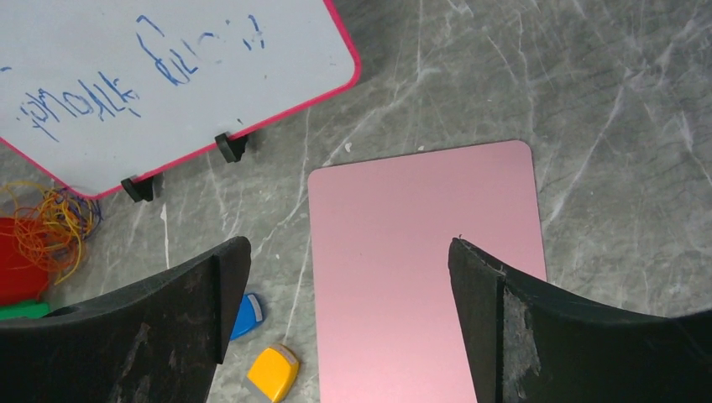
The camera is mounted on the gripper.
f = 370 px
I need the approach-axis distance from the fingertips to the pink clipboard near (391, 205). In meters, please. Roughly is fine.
0.14 meters along the approach axis.

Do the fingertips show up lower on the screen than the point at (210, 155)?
Yes.

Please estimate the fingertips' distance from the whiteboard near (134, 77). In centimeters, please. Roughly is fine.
Close to 32 centimeters.

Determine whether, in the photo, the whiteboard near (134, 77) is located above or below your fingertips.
The whiteboard near (134, 77) appears above the fingertips in the photo.

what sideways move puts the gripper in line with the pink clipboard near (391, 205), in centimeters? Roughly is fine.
About 3 centimeters right, I think.

